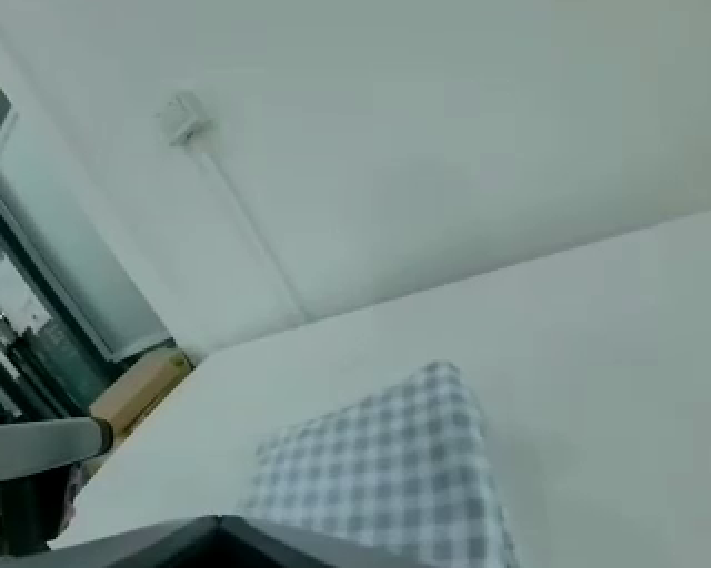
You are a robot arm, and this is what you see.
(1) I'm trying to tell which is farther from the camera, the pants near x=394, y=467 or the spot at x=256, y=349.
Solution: the spot at x=256, y=349
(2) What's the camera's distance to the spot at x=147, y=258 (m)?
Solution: 0.733 metres
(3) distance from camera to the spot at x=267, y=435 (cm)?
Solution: 39.0 centimetres
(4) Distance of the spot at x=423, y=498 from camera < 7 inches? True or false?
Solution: false
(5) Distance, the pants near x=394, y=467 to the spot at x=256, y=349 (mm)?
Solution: 491 millimetres
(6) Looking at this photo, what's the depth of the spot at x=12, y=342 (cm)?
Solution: 137.7 centimetres
